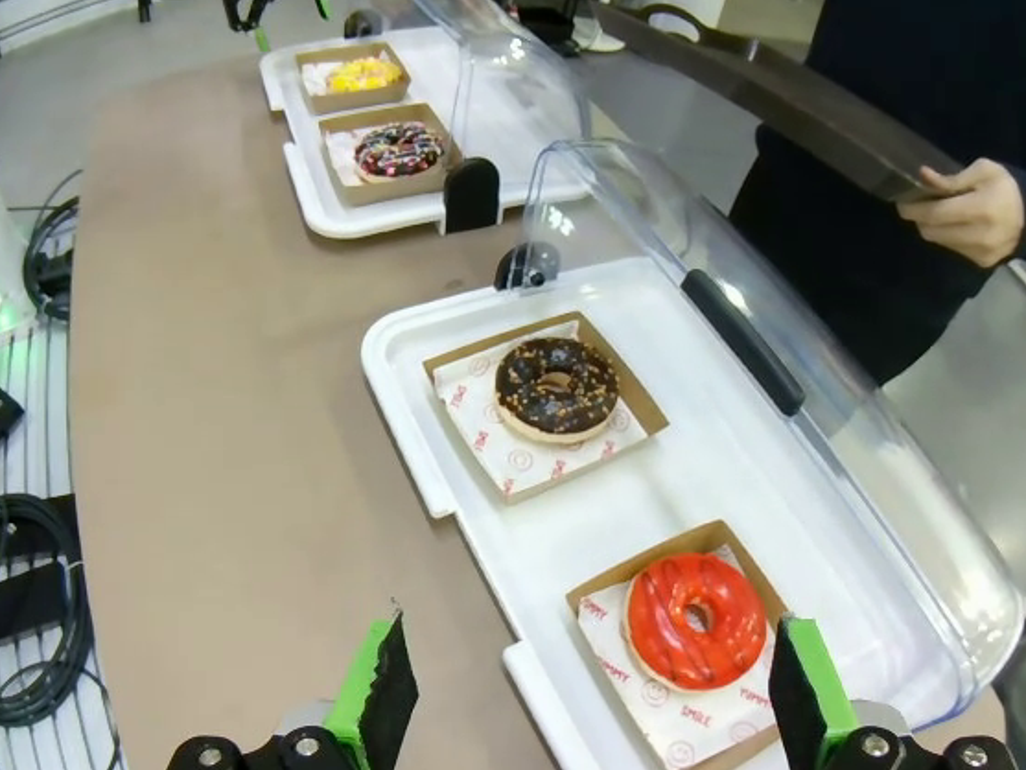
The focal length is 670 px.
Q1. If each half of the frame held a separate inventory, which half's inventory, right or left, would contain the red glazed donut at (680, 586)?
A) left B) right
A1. B) right

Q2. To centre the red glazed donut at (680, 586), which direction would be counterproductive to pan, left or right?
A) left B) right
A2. A) left

